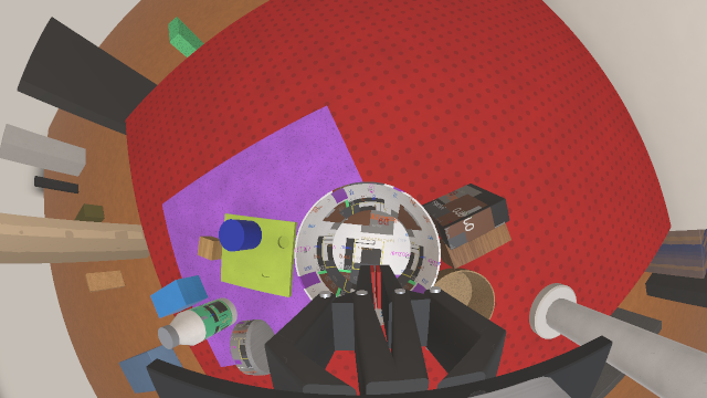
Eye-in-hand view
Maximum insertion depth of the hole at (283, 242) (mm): 6 millimetres
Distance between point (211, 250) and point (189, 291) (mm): 86 millimetres
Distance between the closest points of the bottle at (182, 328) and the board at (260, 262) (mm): 31 millimetres
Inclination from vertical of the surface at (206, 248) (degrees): 90°
